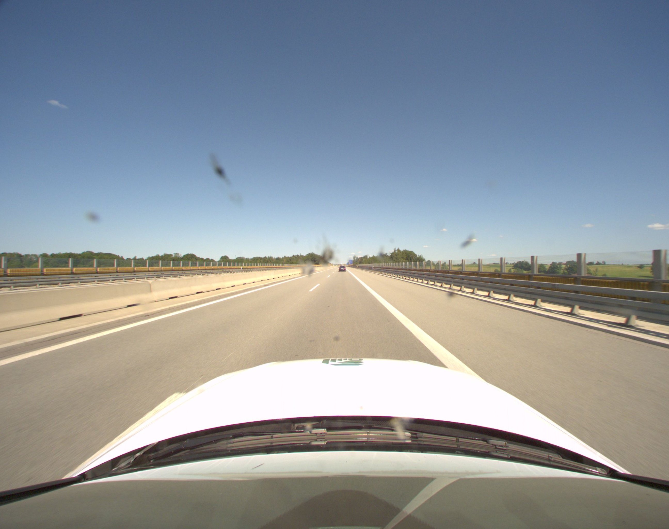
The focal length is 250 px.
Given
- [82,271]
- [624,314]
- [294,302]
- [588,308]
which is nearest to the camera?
[624,314]

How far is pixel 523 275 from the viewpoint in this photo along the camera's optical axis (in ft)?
35.1

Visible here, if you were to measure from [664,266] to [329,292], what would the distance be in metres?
12.1

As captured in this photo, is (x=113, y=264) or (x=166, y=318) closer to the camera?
(x=166, y=318)

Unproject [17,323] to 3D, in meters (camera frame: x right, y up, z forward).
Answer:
(-7.38, -1.36, 5.75)

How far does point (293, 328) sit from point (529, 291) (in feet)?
26.1

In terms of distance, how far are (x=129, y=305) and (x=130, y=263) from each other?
910 inches

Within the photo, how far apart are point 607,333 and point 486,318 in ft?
7.42

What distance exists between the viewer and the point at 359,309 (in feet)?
28.3

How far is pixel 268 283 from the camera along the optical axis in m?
21.5

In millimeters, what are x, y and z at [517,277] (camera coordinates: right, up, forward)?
(7871, -613, 11081)

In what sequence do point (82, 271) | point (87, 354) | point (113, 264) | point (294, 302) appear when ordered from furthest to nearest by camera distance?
point (113, 264) > point (82, 271) > point (294, 302) > point (87, 354)

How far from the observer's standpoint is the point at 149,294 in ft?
32.1

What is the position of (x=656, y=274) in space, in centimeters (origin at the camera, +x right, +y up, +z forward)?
(789, -27, 621)

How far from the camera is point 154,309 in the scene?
875 centimetres

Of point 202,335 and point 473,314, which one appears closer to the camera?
point 202,335

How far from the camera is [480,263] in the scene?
556 inches

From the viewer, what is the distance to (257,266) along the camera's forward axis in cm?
6519

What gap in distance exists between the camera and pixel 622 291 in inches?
230

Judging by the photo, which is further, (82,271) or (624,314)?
(82,271)

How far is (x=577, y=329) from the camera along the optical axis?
5.58 metres

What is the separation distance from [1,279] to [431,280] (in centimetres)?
3007

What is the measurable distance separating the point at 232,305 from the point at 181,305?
205 centimetres
